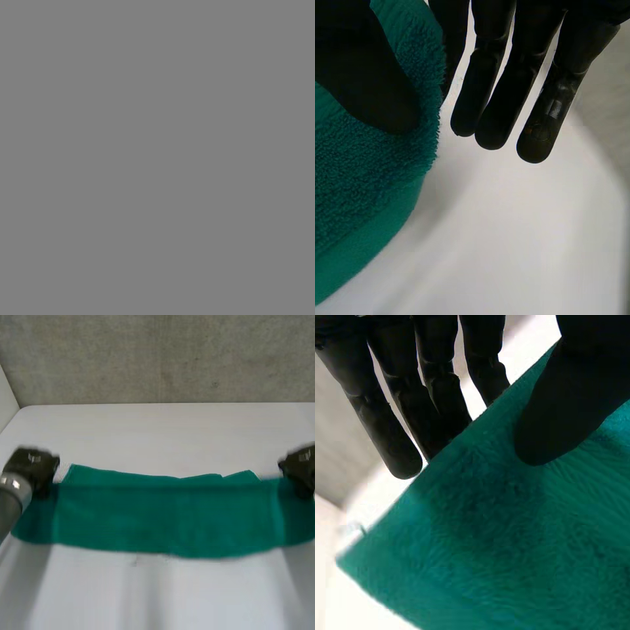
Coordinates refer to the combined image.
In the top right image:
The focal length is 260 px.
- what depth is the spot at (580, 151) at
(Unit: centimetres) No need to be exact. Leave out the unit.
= 55
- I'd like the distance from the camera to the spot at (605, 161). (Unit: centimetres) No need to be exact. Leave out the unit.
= 64
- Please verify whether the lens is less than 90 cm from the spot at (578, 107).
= Yes.
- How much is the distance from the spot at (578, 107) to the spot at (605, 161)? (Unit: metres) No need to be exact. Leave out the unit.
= 0.15
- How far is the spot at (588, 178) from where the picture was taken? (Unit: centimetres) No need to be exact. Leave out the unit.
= 52
